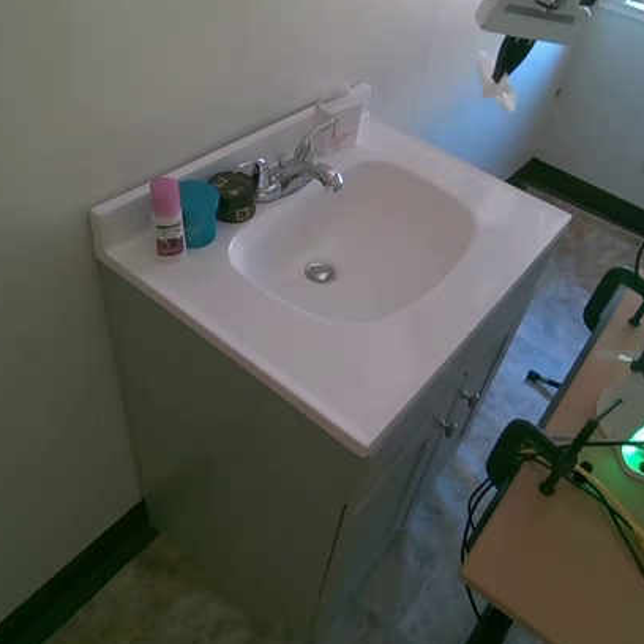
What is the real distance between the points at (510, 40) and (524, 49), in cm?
3.9
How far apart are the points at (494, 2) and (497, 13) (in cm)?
2.2
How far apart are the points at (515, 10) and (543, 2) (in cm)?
4.6
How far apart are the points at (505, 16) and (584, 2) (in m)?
0.13
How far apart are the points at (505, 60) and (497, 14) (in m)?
0.10
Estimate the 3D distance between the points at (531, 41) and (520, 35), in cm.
3.5
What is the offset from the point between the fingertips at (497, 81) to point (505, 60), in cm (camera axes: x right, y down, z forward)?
0.3, -2.3, -4.7
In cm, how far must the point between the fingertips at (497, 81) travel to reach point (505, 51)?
6.5
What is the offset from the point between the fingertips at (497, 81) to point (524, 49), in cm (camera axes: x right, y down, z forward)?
3.4, -3.9, -5.7
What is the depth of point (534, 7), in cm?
103.8
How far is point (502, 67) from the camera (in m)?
1.13
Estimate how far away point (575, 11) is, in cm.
105.0
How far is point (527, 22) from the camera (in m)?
1.06
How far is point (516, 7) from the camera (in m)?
1.03
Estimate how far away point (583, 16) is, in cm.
106.6
